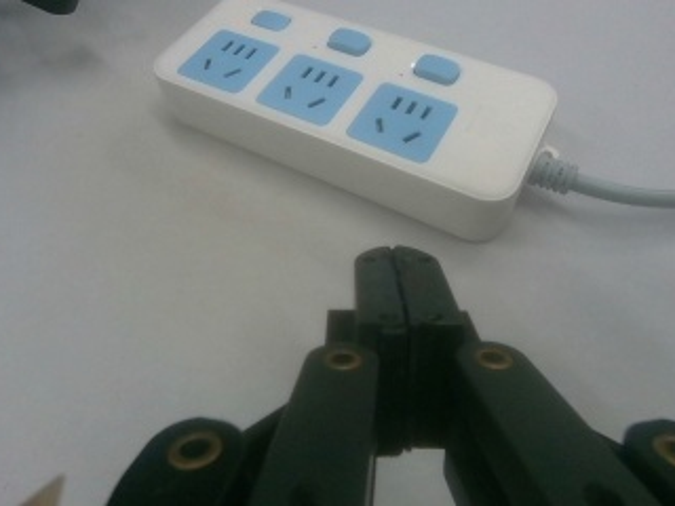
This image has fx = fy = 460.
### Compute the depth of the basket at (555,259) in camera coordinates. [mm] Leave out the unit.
no basket in this image

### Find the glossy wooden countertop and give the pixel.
not found

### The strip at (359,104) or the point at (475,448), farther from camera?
strip at (359,104)

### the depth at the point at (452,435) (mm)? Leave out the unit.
76

